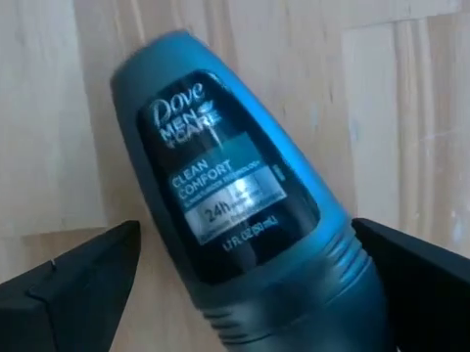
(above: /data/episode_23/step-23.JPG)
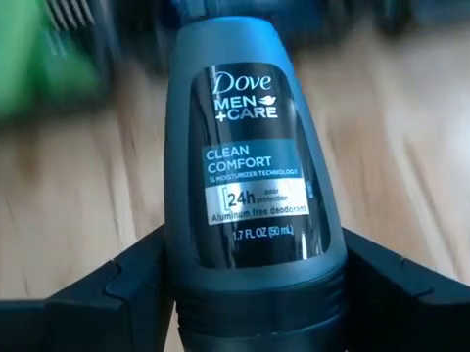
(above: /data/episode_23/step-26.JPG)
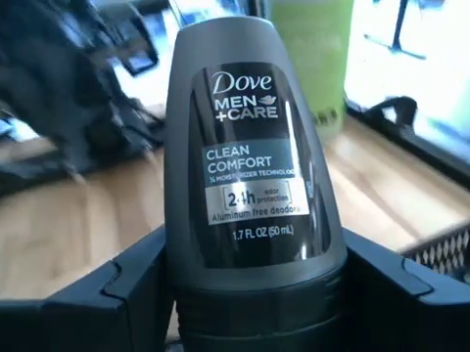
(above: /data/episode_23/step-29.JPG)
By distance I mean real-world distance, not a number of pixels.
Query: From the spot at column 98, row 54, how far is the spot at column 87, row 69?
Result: 1.7 cm
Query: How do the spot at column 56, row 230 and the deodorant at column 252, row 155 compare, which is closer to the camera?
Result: The deodorant at column 252, row 155
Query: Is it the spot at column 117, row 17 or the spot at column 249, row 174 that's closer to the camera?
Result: The spot at column 249, row 174
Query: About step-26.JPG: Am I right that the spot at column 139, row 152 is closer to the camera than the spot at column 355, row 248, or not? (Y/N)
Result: N
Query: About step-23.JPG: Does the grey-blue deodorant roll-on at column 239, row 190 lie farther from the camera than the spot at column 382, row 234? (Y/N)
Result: N
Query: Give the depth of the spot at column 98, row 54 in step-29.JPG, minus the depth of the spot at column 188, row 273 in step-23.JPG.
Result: 20.3 cm
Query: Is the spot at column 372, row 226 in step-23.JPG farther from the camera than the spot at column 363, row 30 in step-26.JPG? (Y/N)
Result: N
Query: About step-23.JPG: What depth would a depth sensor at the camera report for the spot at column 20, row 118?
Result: 10.4 cm
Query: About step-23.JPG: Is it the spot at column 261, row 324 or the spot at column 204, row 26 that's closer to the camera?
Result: The spot at column 261, row 324
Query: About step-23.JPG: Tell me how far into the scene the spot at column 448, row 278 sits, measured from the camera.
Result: 7.0 cm
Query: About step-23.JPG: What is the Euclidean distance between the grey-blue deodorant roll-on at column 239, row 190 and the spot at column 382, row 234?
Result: 5.0 cm
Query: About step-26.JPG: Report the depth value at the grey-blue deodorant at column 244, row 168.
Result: 7.4 cm
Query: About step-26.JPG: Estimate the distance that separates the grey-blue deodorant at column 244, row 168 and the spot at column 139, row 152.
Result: 14.6 cm
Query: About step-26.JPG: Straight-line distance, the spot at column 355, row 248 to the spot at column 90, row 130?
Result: 18.7 cm
